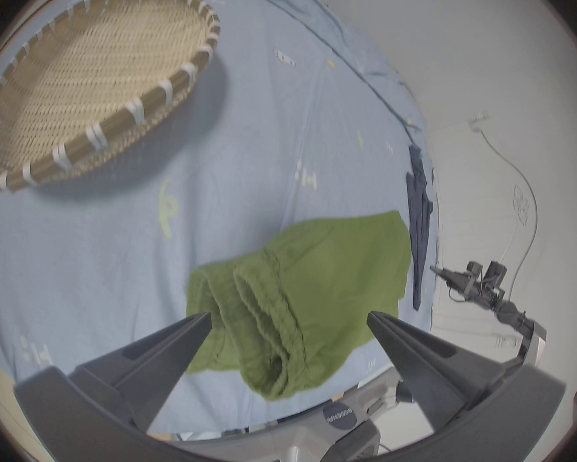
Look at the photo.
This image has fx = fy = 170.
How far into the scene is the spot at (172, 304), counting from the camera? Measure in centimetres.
13.7 centimetres

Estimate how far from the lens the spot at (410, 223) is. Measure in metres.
0.521 metres

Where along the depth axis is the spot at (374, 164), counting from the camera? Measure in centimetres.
38.8 centimetres

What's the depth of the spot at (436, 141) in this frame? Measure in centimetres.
93.1 centimetres

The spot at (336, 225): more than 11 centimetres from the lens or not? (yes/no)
Yes

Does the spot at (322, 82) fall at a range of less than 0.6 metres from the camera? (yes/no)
Yes

